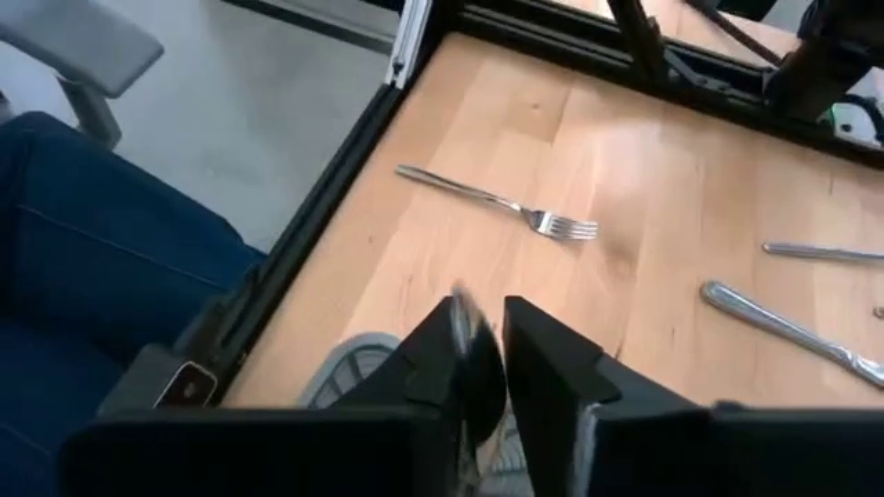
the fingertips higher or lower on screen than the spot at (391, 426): higher
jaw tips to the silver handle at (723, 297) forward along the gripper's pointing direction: 21.4 centimeters
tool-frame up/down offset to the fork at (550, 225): down: 5.6 centimeters
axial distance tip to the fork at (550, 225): 25.5 centimeters
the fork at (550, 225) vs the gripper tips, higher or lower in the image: higher
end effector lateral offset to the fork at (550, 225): right: 7.8 centimeters
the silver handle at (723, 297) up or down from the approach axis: down
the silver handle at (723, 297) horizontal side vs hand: right
